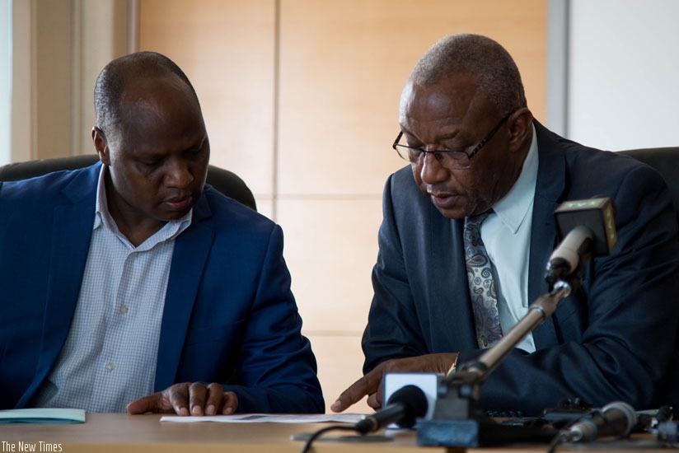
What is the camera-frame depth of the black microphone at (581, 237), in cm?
256.5
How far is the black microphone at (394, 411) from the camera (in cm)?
253.5
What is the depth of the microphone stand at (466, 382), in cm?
245.0
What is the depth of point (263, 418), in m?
2.723
